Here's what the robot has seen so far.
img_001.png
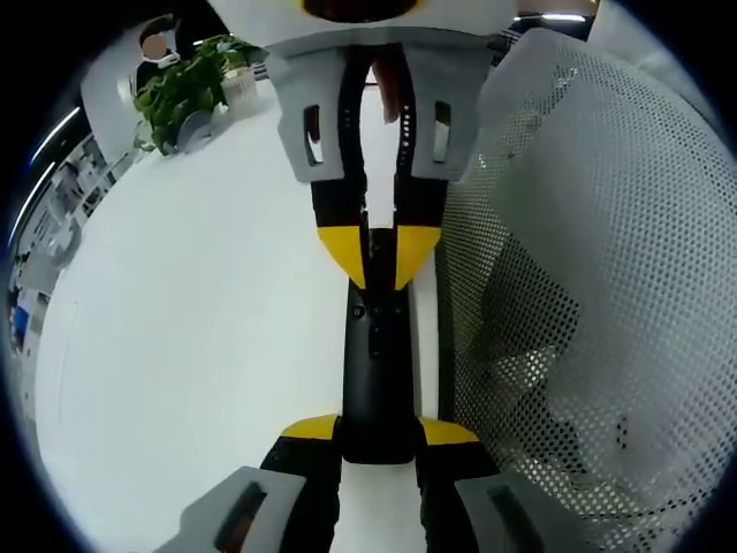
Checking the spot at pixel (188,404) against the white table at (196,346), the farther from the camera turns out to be the white table at (196,346).
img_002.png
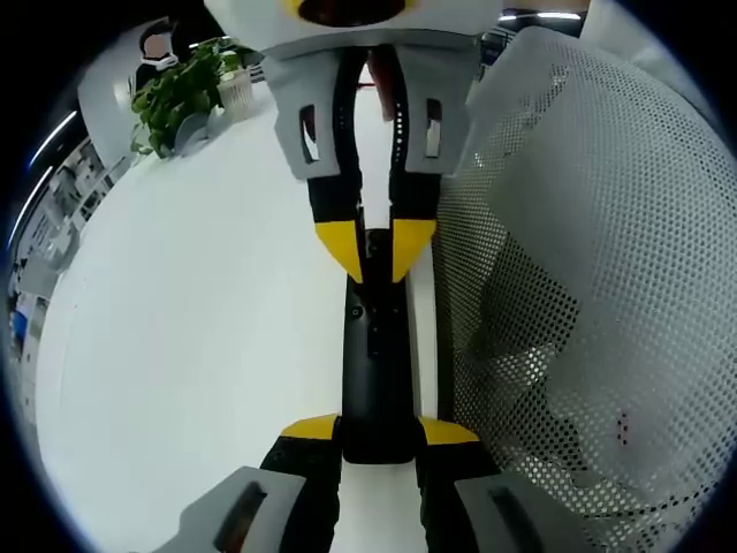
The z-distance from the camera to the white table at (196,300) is 15.9 cm.
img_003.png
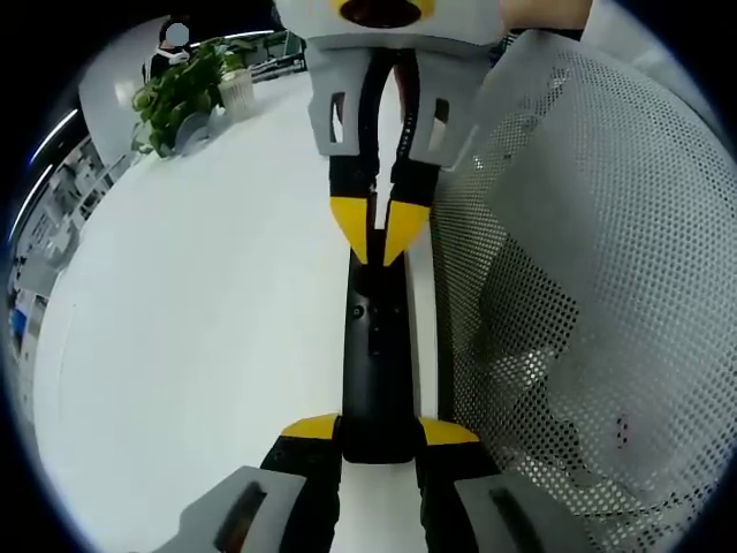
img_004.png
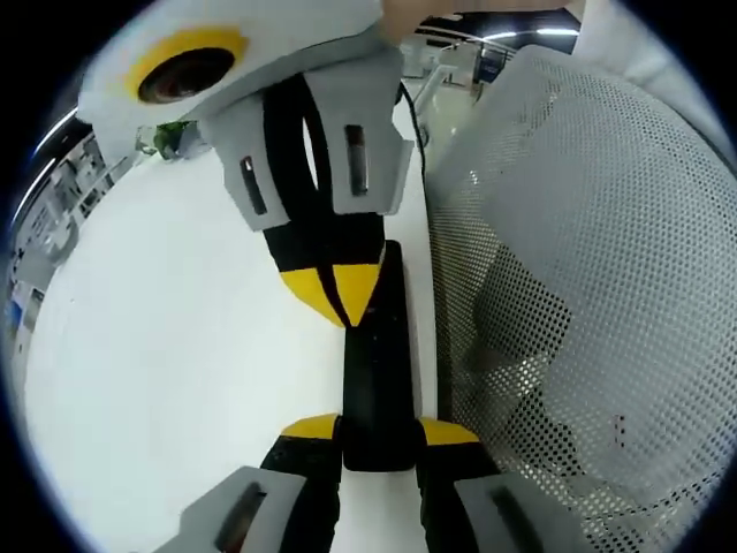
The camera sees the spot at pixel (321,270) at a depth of 11.0 cm.
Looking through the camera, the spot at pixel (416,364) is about 13.9 cm away.
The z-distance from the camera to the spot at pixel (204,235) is 19.9 cm.
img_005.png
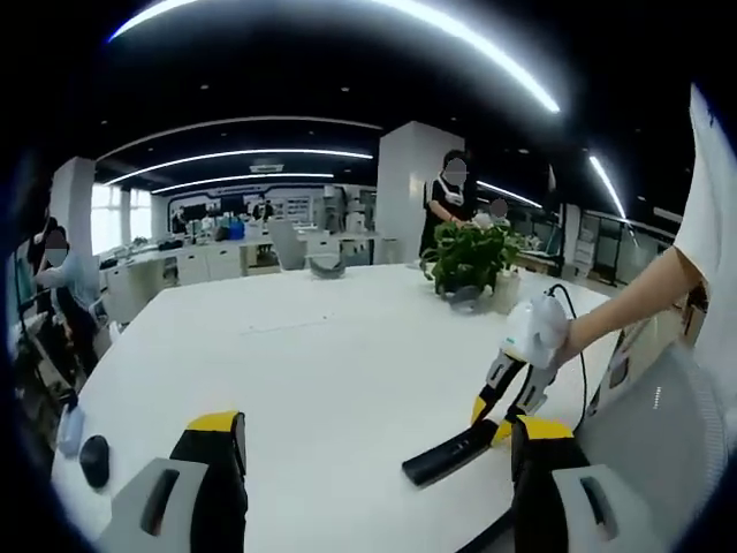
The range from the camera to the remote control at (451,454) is 23.8 cm.
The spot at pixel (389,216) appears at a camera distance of 290.5 cm.
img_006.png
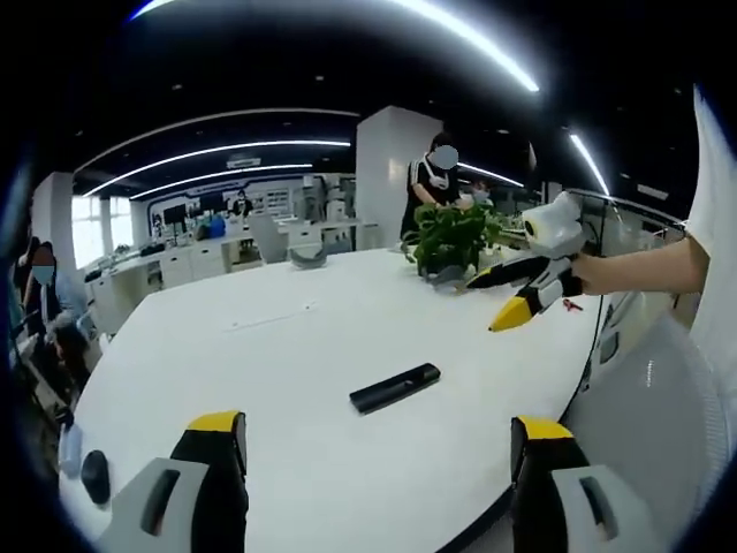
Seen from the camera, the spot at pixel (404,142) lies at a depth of 227.7 cm.
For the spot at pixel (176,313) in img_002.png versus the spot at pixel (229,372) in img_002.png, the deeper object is the spot at pixel (176,313) in img_002.png.
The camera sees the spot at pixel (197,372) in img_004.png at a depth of 12.7 cm.
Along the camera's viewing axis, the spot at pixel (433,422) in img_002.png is 9.4 cm out.
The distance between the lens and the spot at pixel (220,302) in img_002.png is 15.8 cm.
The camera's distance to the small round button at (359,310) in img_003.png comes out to 14.2 cm.
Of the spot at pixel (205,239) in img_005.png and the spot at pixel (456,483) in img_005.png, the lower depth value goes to the spot at pixel (456,483) in img_005.png.
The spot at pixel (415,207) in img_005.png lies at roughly 250.7 cm from the camera.
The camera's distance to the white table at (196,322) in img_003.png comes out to 14.9 cm.
